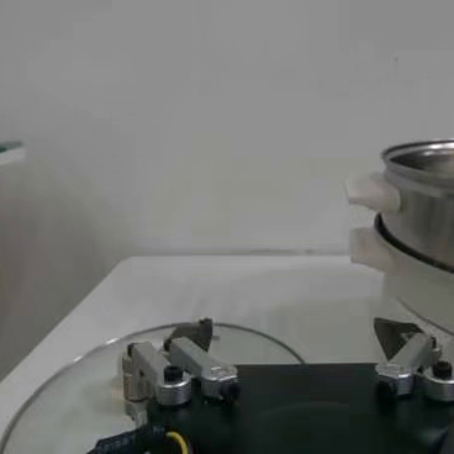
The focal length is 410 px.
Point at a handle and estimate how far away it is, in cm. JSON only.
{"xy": [373, 193], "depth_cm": 36.9}
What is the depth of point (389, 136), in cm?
66.0
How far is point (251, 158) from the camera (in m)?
0.68
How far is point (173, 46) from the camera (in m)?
0.63
